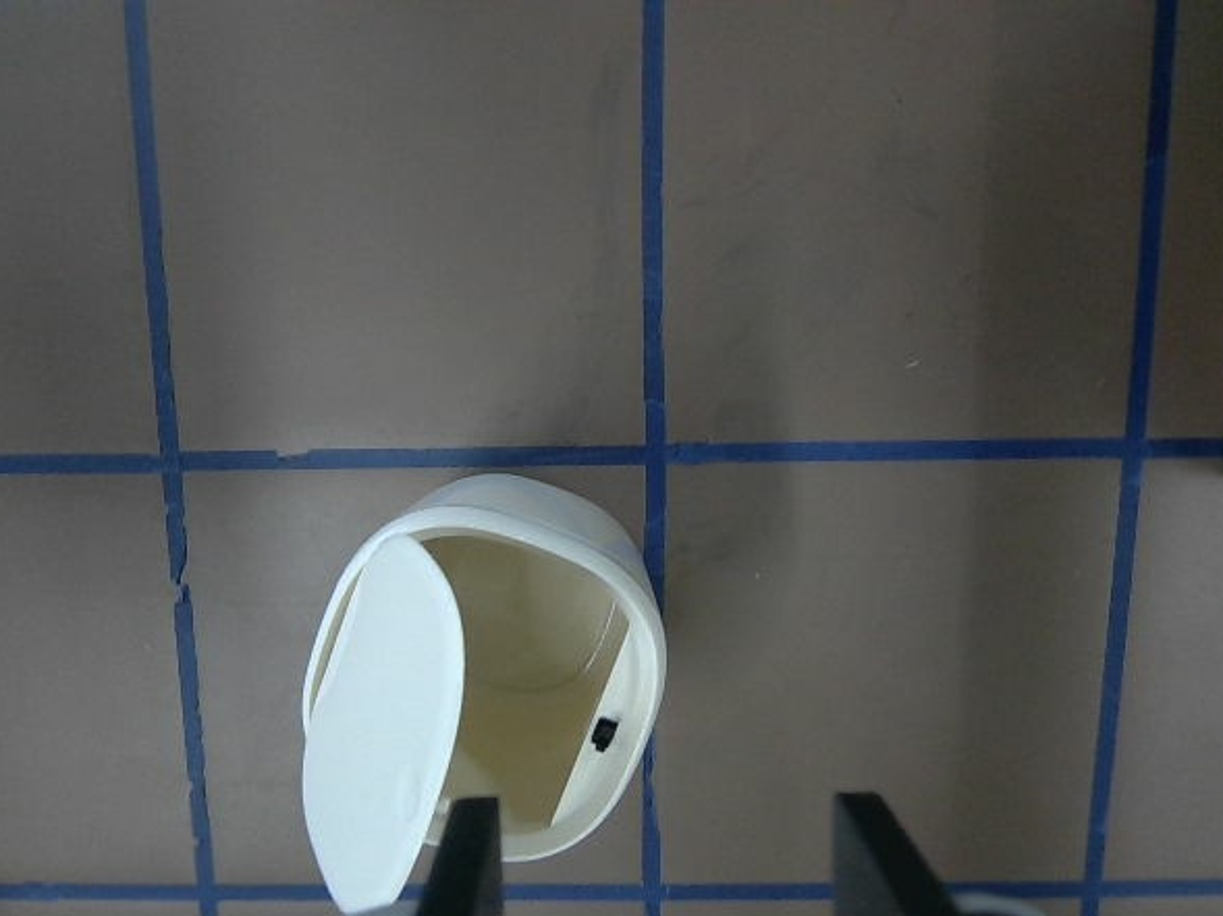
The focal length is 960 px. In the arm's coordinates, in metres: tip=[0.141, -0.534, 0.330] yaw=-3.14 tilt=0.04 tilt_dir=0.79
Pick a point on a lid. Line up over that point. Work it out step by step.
Lid: pixel (385, 717)
Spot straight below the gripper: (642, 591)
Gap right in the picture ~ -0.085 m
Gap up in the picture ~ -0.030 m
Picture right, in the arm's axes = (cos(yaw), sin(yaw)) = (cos(-3.14), sin(-3.14)) = (-1.000, -0.002)
Picture up, in the arm's axes = (-sin(yaw), cos(yaw)) = (0.002, -1.000)
Move = gap right * picture right + gap up * picture up = -0.085 * (-1.000, -0.002) + (-0.030) * (0.002, -1.000) = (0.085, 0.030) m
Goal = tip + move = (0.141, -0.534) + (0.085, 0.030) = (0.226, -0.504) m
Length of the move = sqrt(0.085**2 + 0.030**2) = 0.090 m
Lined up already (within 0.02 m)? 0.090 >= 0.02, so no
